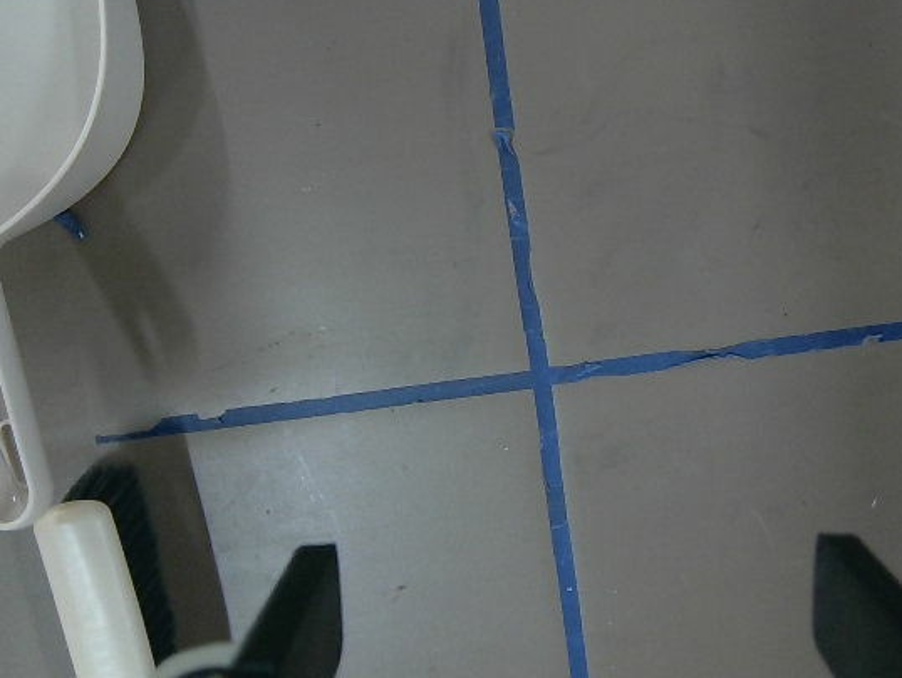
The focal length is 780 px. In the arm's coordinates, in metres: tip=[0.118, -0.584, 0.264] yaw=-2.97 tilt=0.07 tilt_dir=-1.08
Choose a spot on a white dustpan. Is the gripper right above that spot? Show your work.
White dustpan: pixel (57, 31)
Where the gripper would land: (548, 361)
Error right in the picture ~ -0.253 m
Error up in the picture ~ 0.179 m
Picture right, in the arm's axes = (cos(yaw), sin(yaw)) = (cos(-2.97), sin(-2.97)) = (-0.985, -0.171)
Picture up, in the arm's axes = (-sin(yaw), cos(yaw)) = (0.171, -0.985)
Move = error right * picture right + error up * picture up = -0.253 * (-0.985, -0.171) + 0.179 * (0.171, -0.985) = (0.280, -0.133) m
Goal = tip + move = (0.118, -0.584) + (0.280, -0.133) = (0.398, -0.717) m
Distance to move = sqrt(0.280**2 + (-0.133)**2) = 0.310 m
Lined up (within 0.02 m)? 0.310 >= 0.02, so no
